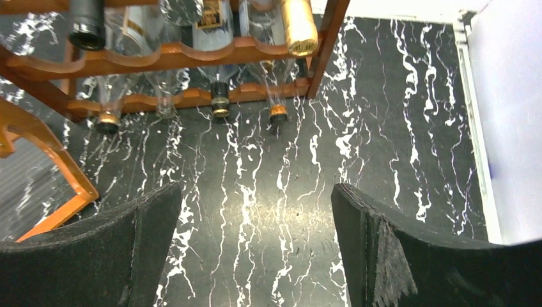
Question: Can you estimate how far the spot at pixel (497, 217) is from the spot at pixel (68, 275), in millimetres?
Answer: 591 millimetres

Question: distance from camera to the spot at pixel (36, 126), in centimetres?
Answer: 43.7 centimetres

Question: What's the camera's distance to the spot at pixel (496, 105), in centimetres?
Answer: 51.6 centimetres

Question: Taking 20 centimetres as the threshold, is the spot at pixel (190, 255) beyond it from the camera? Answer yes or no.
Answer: yes

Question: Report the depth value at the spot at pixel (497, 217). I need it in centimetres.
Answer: 46.3 centimetres

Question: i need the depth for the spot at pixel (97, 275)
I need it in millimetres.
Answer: 77 millimetres

